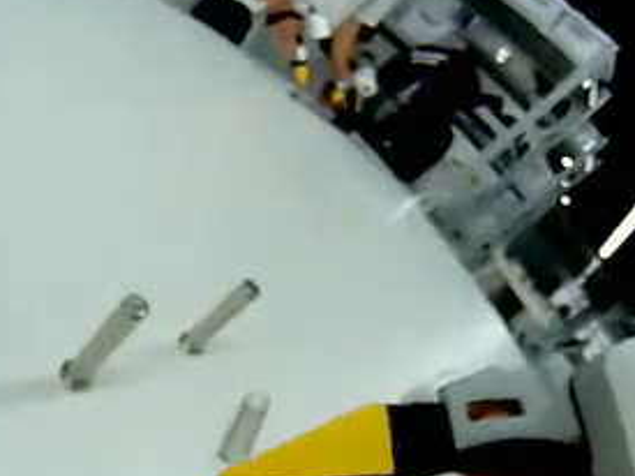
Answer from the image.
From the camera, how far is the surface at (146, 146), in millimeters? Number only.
426

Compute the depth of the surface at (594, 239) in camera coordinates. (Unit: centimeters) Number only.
524

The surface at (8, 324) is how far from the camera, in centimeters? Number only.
19

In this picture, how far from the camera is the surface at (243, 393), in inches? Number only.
11

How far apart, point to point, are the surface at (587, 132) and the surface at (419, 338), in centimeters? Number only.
320

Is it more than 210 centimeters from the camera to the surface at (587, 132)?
yes

